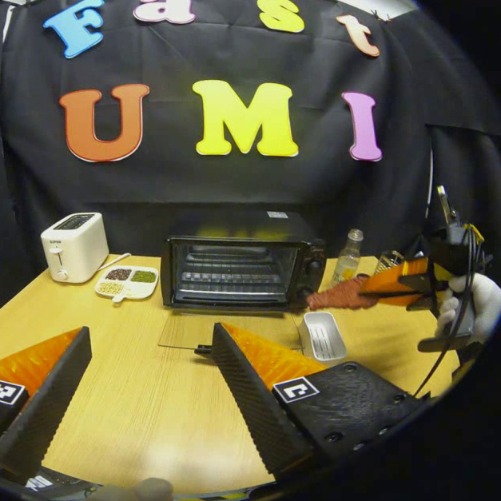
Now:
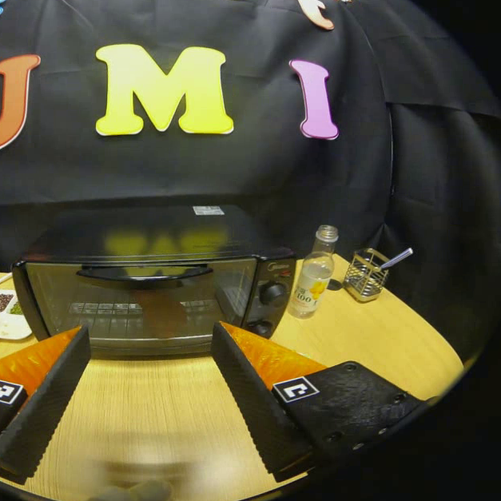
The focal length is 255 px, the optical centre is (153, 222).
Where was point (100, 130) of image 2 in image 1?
[199, 151]
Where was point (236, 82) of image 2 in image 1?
[301, 113]
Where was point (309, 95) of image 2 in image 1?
[358, 123]
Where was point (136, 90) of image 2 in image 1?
[225, 120]
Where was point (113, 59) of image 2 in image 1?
[206, 93]
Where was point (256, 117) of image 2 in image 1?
[316, 142]
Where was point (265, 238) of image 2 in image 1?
[311, 234]
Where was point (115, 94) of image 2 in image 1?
[209, 123]
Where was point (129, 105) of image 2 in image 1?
[220, 132]
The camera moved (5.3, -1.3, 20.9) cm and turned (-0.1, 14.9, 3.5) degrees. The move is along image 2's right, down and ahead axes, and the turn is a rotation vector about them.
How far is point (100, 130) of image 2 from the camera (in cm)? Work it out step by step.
Same point in image 1: (199, 151)
Lens distortion: too large to triangulate
Depth by eye ≈ 54.6 cm
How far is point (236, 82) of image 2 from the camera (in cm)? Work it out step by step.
Same point in image 1: (301, 113)
Lens distortion: too large to triangulate
Depth by eye ≈ 54.3 cm
